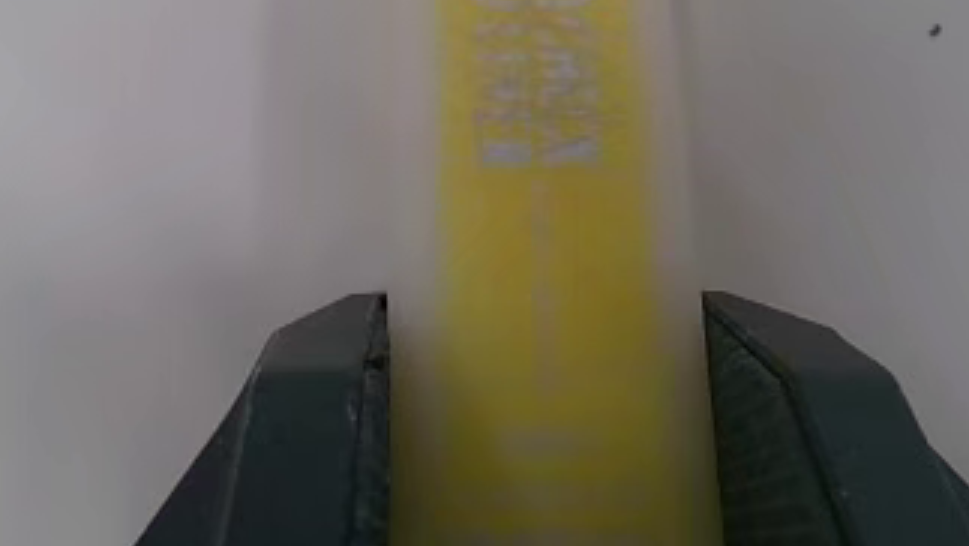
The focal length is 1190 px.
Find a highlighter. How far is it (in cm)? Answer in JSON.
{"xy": [544, 136], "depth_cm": 8.7}
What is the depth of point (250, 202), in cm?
11.0
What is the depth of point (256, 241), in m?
0.108
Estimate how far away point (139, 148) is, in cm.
11.1
